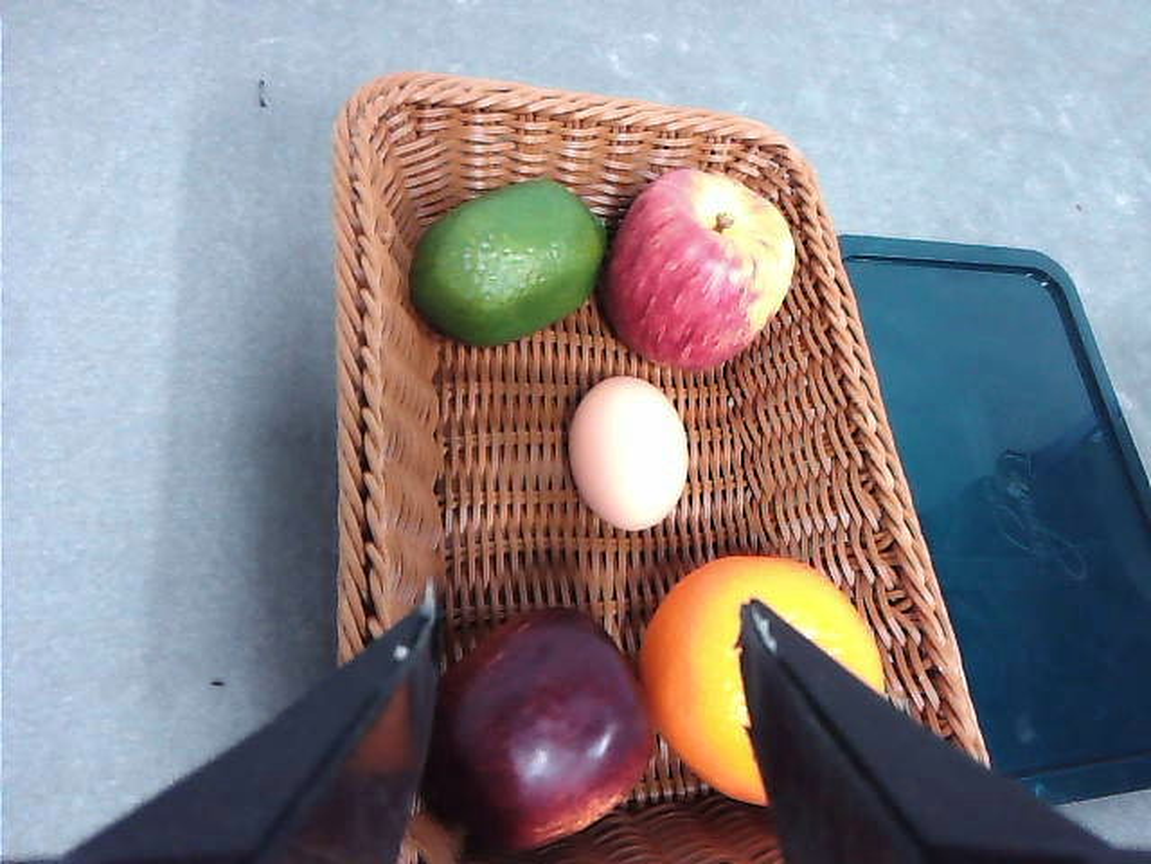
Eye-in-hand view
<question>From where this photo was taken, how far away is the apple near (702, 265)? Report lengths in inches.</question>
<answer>roughly 11.6 in</answer>
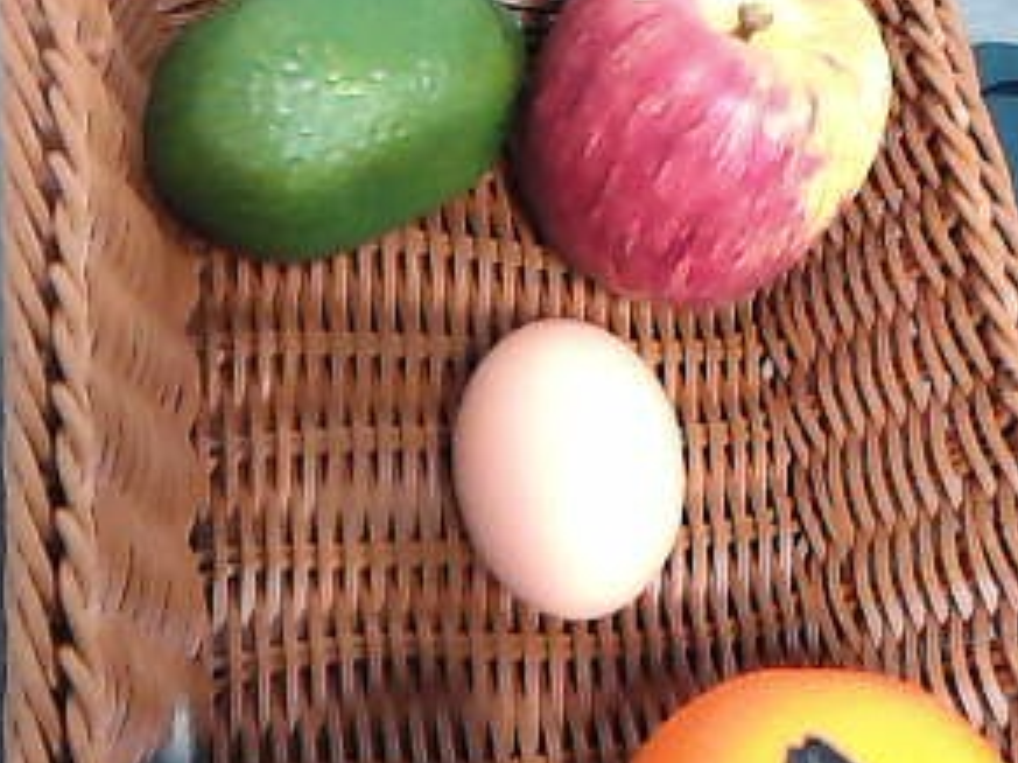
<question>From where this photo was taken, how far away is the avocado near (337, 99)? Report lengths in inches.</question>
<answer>roughly 11.5 in</answer>
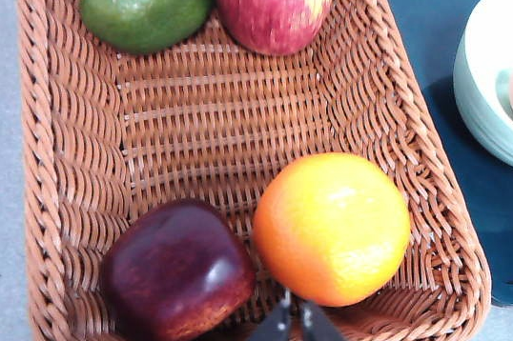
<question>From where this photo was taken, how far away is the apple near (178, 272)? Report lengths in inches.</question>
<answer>roughly 6.9 in</answer>
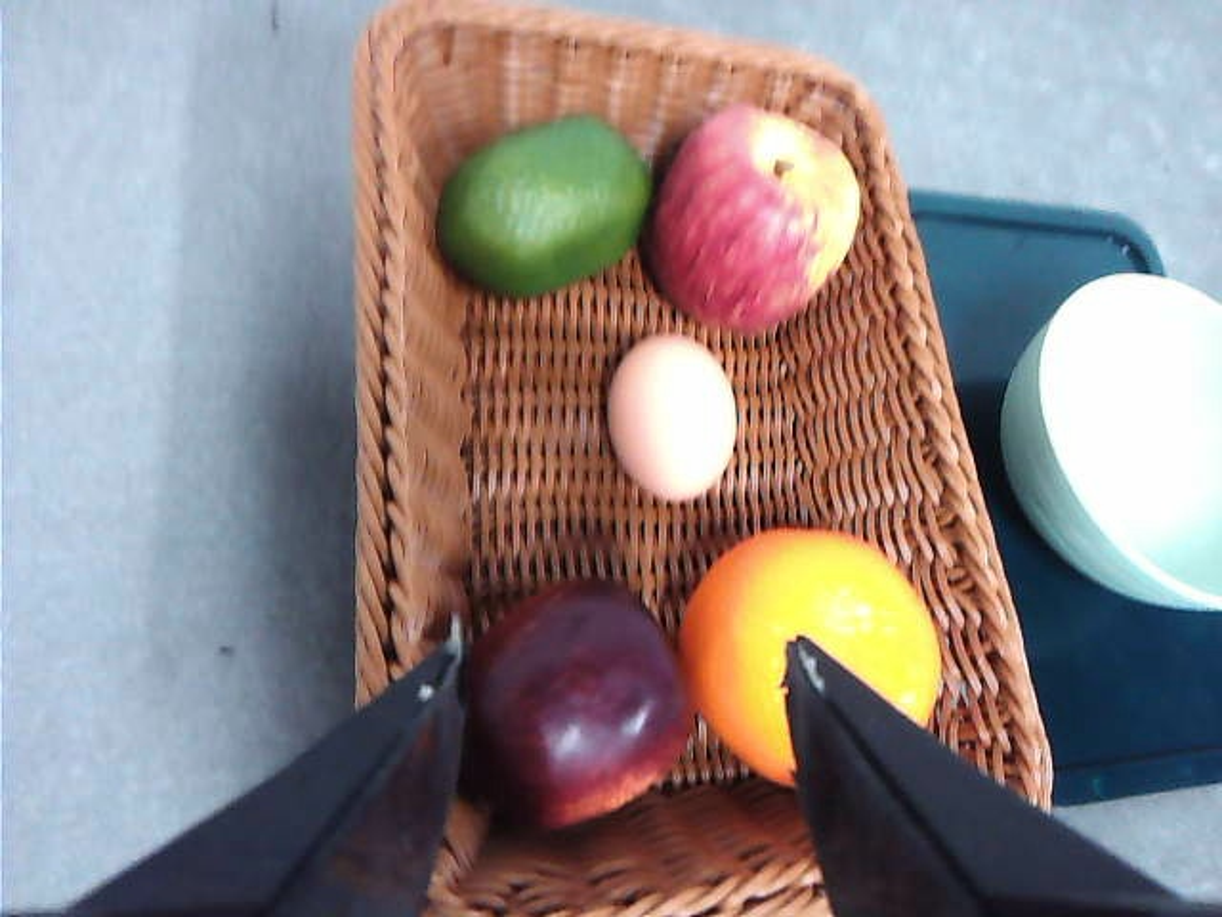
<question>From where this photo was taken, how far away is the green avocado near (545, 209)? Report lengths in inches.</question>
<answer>roughly 11.1 in</answer>
